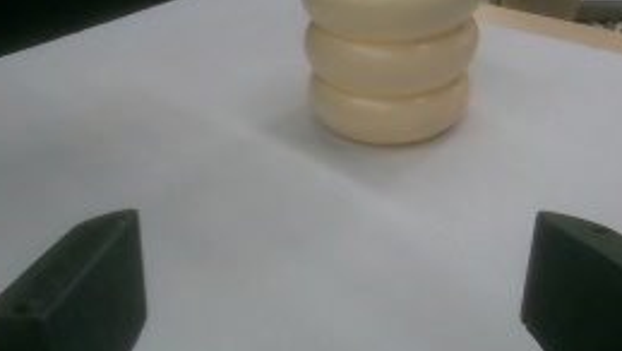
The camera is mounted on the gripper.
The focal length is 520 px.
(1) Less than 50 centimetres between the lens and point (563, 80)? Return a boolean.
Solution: True
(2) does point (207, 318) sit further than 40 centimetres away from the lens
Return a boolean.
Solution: False
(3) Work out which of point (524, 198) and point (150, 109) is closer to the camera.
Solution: From the camera's viewpoint, the closer of point (524, 198) and point (150, 109) is point (524, 198).
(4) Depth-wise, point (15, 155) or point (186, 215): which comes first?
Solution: Of point (15, 155) and point (186, 215), nearest the camera position is point (186, 215).
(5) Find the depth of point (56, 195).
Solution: From where the picture was taken, point (56, 195) is about 30 centimetres away.
